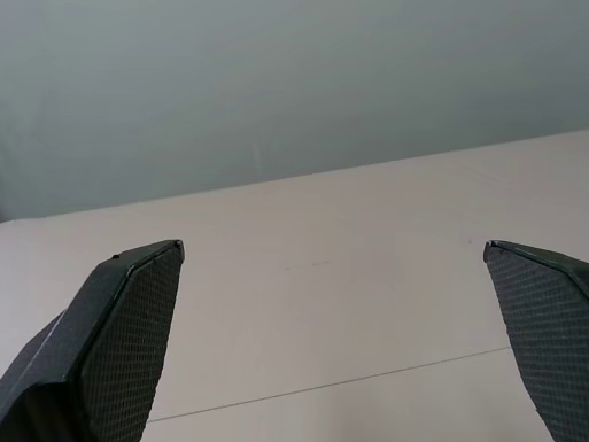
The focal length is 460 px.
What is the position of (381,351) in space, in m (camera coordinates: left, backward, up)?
(-0.065, -0.338, -0.098)

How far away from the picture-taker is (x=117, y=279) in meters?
0.074

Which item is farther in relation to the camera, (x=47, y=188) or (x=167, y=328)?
(x=47, y=188)

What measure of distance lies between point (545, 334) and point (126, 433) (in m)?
0.073

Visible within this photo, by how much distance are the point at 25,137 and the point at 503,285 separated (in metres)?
0.912

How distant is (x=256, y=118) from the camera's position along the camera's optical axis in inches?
32.43

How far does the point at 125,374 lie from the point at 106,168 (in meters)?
0.849

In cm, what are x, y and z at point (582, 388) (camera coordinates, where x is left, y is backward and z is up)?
(-4.5, -7.1, -2.6)

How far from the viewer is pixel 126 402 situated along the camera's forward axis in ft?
0.232

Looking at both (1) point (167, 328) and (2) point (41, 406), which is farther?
(1) point (167, 328)

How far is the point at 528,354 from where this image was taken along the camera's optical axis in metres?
0.087

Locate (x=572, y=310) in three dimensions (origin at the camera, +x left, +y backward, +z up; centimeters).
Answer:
(-4.5, -7.4, -1.5)

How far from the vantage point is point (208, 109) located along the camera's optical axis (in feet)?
2.661

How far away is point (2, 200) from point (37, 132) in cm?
16.1

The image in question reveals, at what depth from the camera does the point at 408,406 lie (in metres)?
0.282

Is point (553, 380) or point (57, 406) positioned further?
point (553, 380)

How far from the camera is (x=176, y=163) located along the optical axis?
2.778 feet

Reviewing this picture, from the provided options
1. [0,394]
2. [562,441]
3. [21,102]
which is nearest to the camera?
[0,394]

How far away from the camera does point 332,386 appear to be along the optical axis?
1.032 feet

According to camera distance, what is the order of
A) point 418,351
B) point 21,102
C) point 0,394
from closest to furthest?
1. point 0,394
2. point 418,351
3. point 21,102

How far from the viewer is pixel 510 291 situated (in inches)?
3.73
